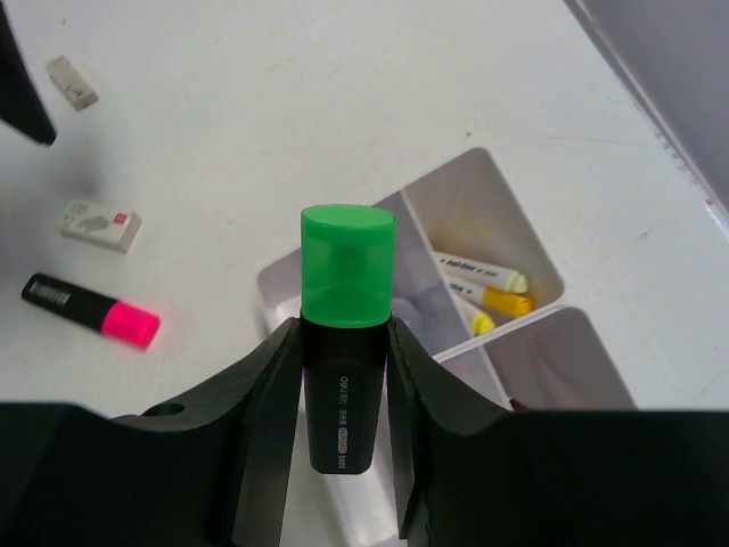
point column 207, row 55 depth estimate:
42.5 centimeters.
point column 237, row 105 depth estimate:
40.7 centimeters.
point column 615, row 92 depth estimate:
42.6 centimeters.
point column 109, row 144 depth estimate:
38.9 centimeters.
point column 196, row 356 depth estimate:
33.2 centimeters.
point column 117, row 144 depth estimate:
38.9 centimeters.
